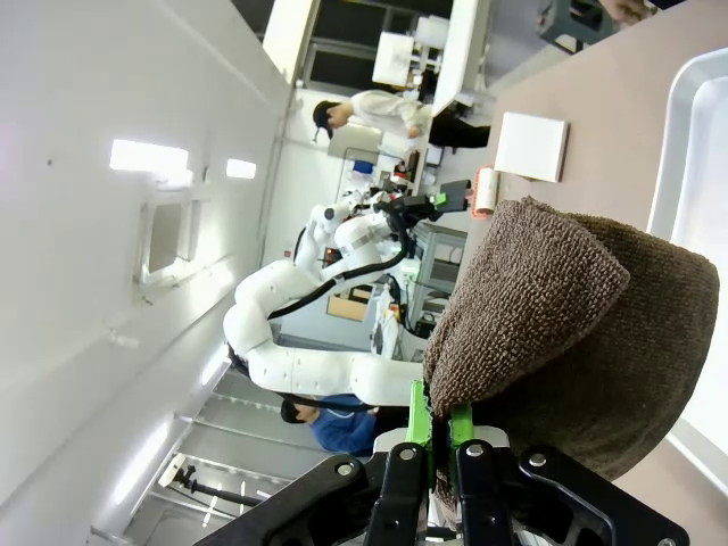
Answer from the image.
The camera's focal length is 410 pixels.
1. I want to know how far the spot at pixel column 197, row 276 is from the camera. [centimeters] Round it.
The spot at pixel column 197, row 276 sits about 365 cm away.
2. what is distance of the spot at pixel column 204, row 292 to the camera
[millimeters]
I'd say 3890 mm.
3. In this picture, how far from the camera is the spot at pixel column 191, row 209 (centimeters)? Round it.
Close to 327 cm.
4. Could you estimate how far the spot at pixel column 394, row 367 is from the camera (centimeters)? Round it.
92 cm, roughly.
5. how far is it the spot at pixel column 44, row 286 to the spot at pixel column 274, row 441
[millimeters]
Estimated: 2772 mm.
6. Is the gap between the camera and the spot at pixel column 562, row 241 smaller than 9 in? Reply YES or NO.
YES
